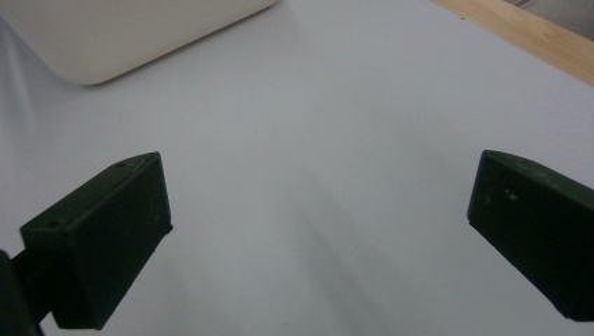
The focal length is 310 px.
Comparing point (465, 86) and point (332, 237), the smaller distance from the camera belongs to point (332, 237).
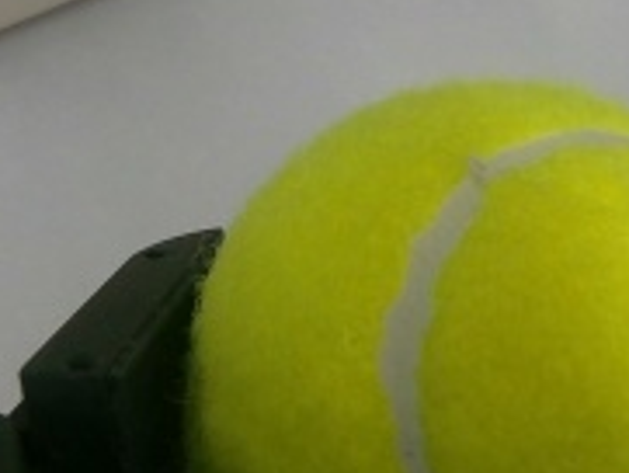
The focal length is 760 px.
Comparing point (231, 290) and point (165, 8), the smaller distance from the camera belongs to point (231, 290).
